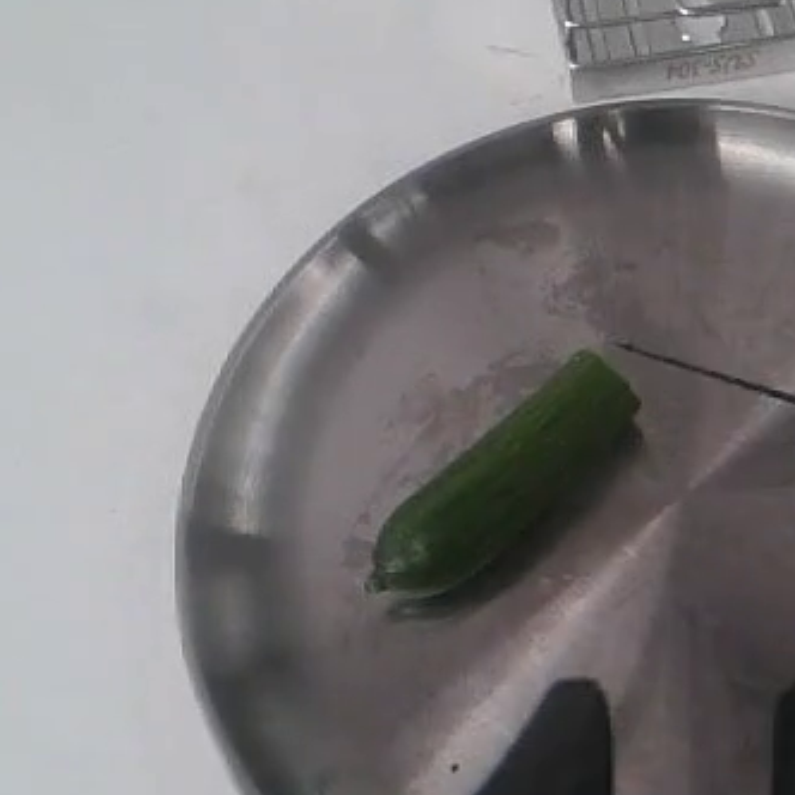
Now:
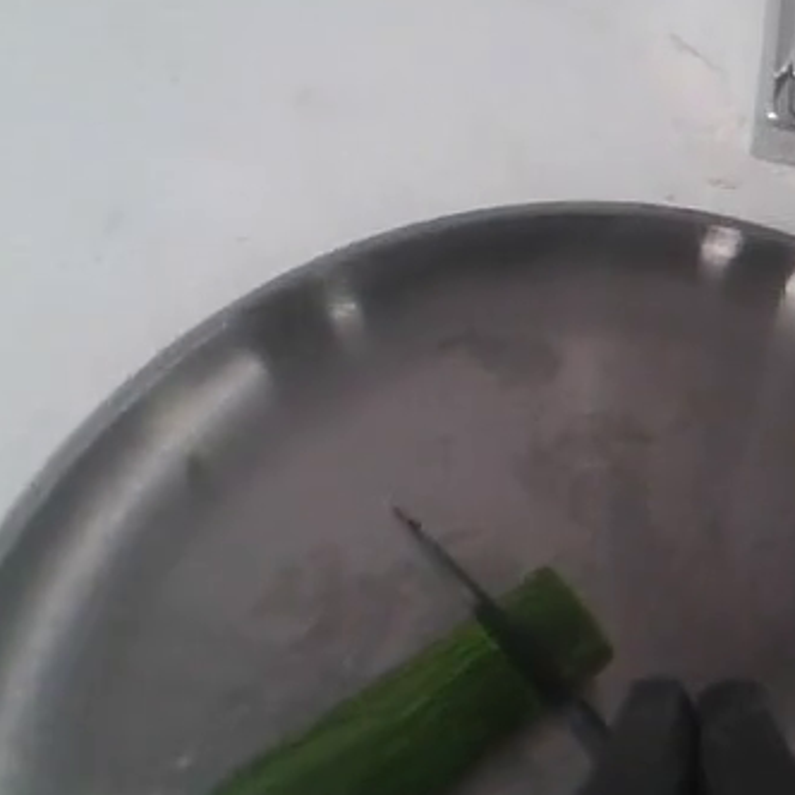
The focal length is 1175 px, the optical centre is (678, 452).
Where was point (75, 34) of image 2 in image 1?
[94, 208]
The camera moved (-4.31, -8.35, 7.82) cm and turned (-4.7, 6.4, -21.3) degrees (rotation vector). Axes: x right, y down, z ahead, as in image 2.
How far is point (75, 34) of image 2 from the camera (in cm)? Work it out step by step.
Match in image 1: (94, 208)
Lens distortion: small
Without the rotation = (94, 208) rotated by (4.7, -6.4, 21.3) degrees = (66, -152)
Shift in y = -152 - 34 = -186 px
Pixels from centre = -152 - 452 = -604 px
Depth = (focal length × move down - pixels from centre × move ahead) / shift = (1175 × (-8.35) - (-604) × 7.82) / (-186) = (-9811.25 - (-4723.28)) / (-186) = -5087.97 / (-186) = 27.4 cm
